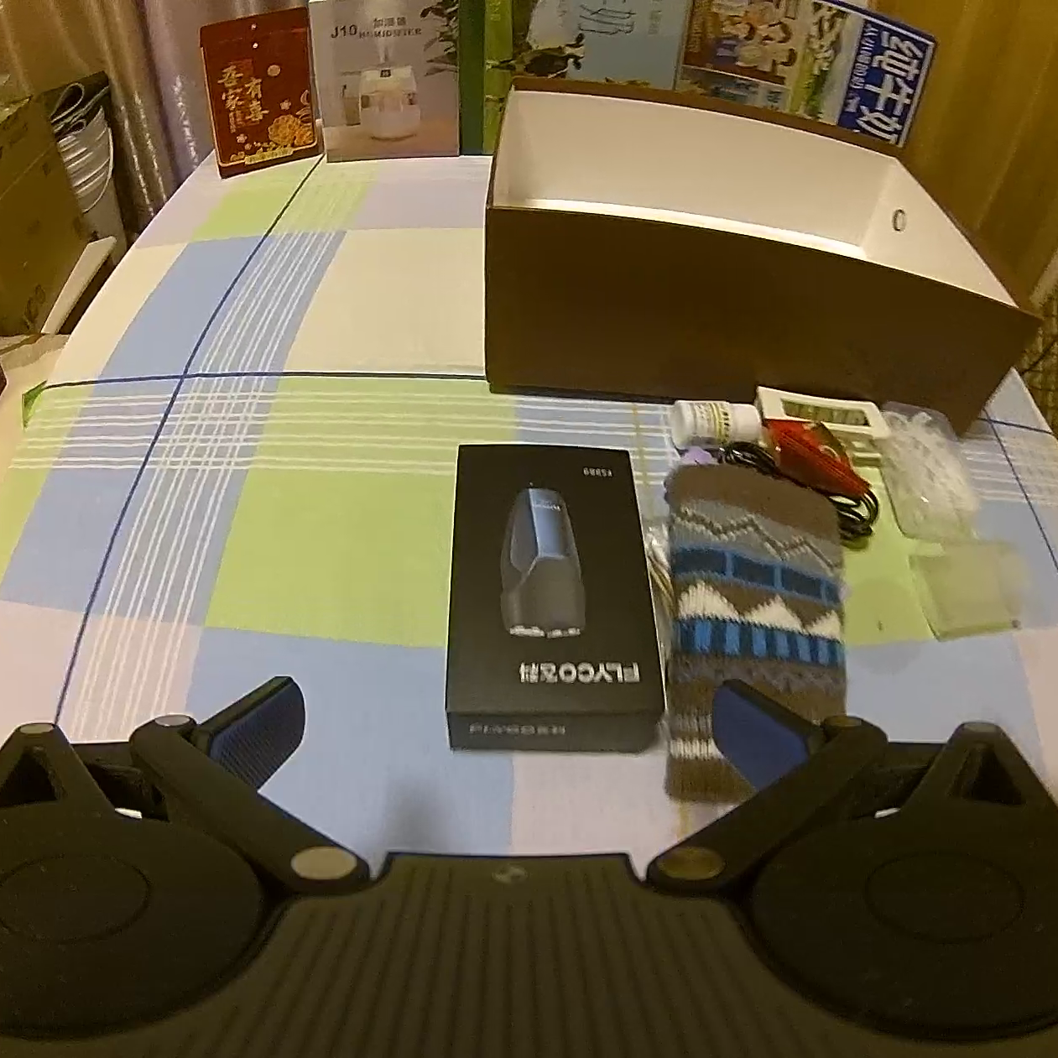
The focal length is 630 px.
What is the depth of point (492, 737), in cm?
22.9
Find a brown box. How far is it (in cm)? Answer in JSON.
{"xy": [675, 244], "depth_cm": 26.8}
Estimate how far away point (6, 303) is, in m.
0.78
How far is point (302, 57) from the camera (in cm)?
43.9
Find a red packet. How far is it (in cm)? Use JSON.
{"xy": [256, 58], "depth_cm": 42.5}
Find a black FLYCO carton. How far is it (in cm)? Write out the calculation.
Pixel: (555, 657)
Endpoints: (450, 595), (650, 599)
Size in the image = sqrt((650 - 450)**2 + (599 - 595)**2) = 200 px
Real size ~ 7.7 cm
Distance = focal length * real size / size in the image = 630 * 7.7 / 200 = 24.3 cm
